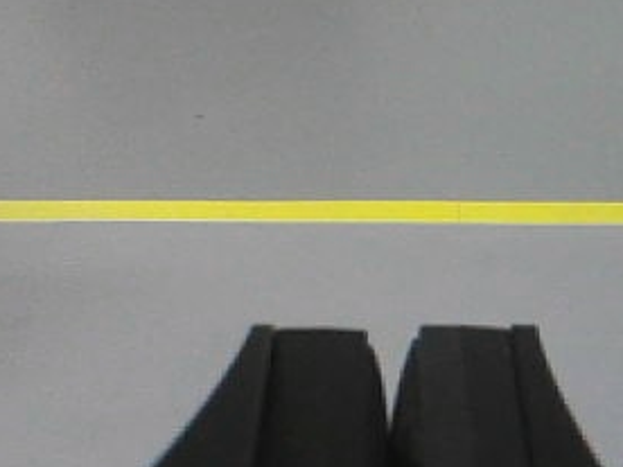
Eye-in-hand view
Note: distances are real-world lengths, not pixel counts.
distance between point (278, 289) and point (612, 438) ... 0.49 m
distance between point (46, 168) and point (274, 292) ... 0.51 m
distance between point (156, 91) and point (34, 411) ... 0.75 m
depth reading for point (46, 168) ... 1.82 m
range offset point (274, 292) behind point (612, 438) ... 0.26 m
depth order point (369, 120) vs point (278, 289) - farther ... point (369, 120)
